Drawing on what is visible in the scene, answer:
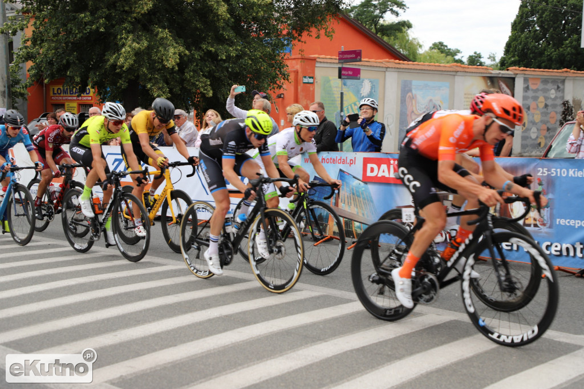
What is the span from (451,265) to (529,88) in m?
28.7

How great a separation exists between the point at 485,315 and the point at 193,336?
2401 millimetres

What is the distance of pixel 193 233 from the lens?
24.4 ft

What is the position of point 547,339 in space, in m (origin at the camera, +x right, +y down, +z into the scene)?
(2.10, 1.19, 5.03)

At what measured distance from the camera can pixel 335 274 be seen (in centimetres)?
761

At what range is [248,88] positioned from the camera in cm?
2378

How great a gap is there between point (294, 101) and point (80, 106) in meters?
18.4

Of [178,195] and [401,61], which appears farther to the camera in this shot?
[401,61]

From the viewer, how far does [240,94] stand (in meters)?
23.8

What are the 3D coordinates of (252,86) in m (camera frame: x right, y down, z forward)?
(-1.54, -4.19, 23.73)

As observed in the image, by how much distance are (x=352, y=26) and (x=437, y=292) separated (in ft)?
135

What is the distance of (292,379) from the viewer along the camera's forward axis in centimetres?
413

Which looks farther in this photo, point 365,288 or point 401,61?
point 401,61

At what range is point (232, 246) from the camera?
688cm

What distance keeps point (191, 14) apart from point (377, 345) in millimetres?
18631

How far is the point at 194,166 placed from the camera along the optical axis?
329 inches

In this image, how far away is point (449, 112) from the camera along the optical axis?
5.20m

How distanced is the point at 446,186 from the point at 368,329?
143 centimetres

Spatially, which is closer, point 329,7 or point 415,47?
point 329,7

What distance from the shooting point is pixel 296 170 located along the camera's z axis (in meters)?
8.55

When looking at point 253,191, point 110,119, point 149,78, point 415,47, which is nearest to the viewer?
point 253,191

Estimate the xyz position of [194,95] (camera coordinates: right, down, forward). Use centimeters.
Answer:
(-360, -366, 2267)

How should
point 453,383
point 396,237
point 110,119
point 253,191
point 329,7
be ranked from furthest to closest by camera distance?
point 329,7, point 110,119, point 253,191, point 396,237, point 453,383
